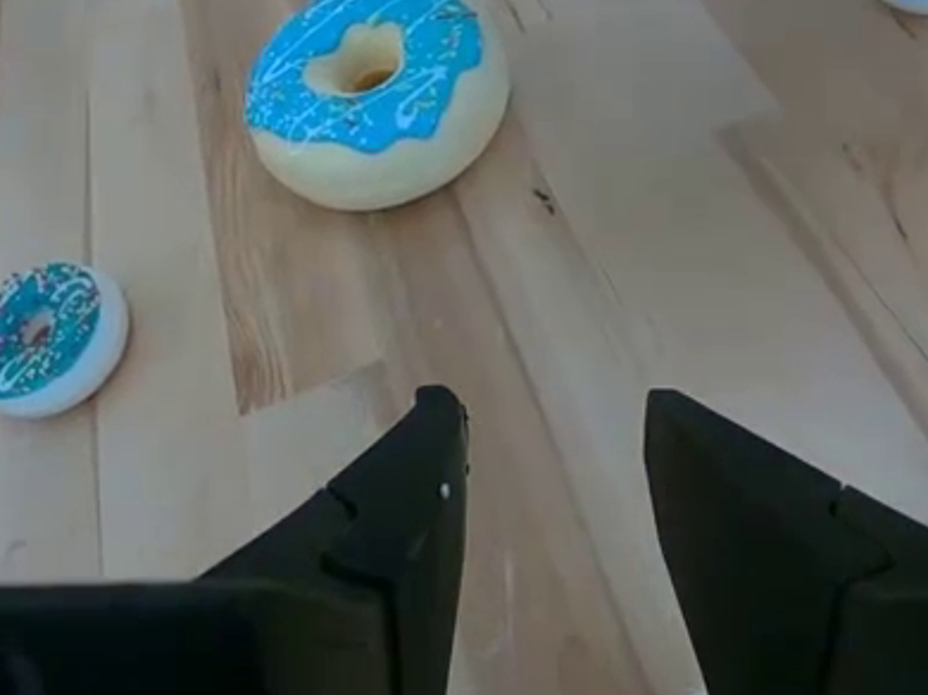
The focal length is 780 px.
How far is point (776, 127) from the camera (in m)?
0.218
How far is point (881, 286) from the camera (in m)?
0.188
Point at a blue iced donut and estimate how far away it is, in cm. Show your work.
Pixel: (367, 46)
Edge pixels: (285, 185), (465, 5)
Apparent span = √((465 - 285)² + (185 - 5)²) = 255 px
Real span ≈ 7.5 cm
Depth = focal length · real span / apparent span = 780 · 7.5 / 255 = 22.9 cm
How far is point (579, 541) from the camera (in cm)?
17.5
